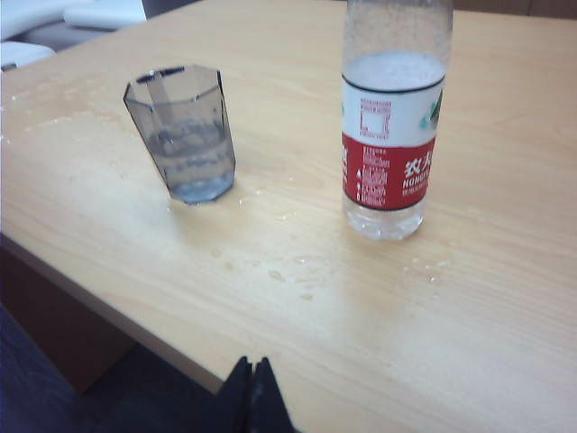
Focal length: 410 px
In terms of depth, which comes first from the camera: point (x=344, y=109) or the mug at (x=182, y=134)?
Point (x=344, y=109)
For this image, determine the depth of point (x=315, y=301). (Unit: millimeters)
Roughly 281 millimeters
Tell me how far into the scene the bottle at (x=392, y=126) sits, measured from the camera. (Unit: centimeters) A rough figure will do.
Roughly 24 centimeters
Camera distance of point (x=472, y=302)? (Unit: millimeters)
Roughly 271 millimeters
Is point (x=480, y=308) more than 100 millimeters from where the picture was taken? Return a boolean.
True
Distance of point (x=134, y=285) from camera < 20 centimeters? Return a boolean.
False
